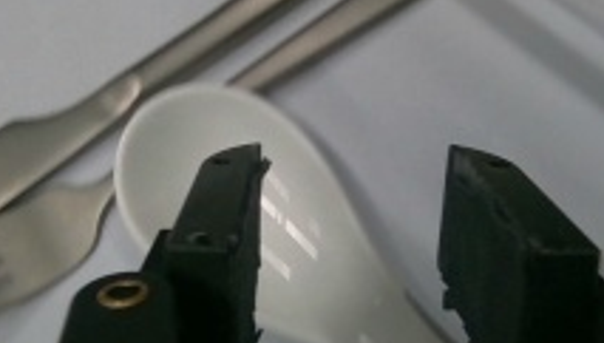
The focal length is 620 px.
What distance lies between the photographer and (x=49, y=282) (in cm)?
14.6

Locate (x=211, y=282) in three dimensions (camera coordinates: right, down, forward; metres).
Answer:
(-0.010, 0.013, 0.071)

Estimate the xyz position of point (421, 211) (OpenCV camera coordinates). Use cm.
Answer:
(2.7, 0.9, 14.1)

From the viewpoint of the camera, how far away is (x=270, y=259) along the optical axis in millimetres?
134

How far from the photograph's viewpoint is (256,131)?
0.481 feet

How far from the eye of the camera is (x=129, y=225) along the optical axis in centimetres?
13.2

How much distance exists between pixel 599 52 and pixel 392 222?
2.65 inches

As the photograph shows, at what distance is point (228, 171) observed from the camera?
0.294 feet

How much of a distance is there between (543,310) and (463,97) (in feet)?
0.287

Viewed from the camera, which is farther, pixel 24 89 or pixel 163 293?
pixel 24 89

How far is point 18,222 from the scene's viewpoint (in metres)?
0.152

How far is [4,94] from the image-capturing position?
167 millimetres

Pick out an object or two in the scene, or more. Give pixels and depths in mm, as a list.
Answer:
- white spoon [304,225]: 142 mm

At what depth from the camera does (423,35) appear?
15.9 centimetres

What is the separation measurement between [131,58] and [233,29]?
2.9 centimetres

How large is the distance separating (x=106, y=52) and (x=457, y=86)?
0.311ft

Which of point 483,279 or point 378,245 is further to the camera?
point 378,245
